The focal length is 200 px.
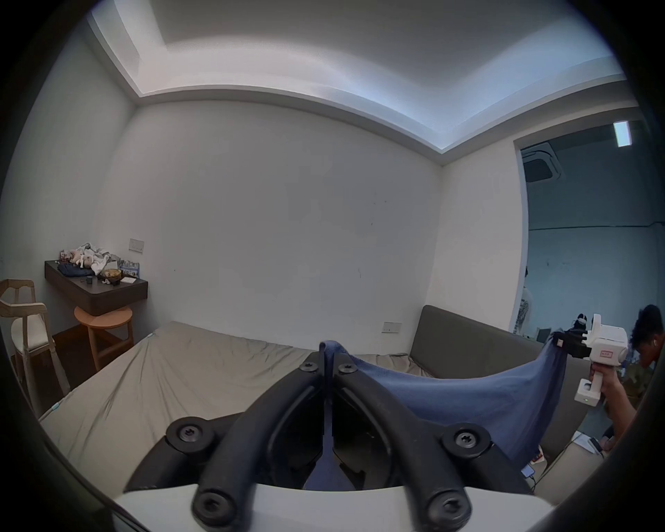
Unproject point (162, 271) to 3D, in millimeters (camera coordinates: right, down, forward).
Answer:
(-1264, 32, 1103)

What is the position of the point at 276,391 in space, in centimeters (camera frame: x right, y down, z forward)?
(-2.2, 5.0, 6.7)

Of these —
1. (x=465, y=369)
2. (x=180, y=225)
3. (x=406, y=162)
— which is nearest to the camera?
(x=465, y=369)

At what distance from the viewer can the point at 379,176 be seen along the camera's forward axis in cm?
146.2

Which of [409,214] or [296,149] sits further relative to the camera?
[409,214]

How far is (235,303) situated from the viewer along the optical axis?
125.8cm

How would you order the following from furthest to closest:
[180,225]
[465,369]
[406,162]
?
1. [406,162]
2. [180,225]
3. [465,369]

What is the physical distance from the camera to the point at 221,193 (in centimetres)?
118.6

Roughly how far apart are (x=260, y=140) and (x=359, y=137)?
79.7cm

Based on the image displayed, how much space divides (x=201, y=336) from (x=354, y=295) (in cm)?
114.7

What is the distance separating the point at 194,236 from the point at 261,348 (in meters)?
0.914

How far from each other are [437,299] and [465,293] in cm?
29.7

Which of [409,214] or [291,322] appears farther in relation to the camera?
[409,214]

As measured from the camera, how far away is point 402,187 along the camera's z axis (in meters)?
1.516

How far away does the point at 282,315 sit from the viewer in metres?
1.341

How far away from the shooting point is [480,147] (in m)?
1.134

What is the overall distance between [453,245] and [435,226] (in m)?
0.280

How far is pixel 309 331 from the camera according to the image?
1.394 metres

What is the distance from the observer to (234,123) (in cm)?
115.5

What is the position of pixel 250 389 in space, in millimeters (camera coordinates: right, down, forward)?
(-392, 587, 773)

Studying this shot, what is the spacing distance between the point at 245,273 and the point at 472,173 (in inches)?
76.58

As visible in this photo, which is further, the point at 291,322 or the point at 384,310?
the point at 384,310

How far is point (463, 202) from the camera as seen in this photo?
1.350 m
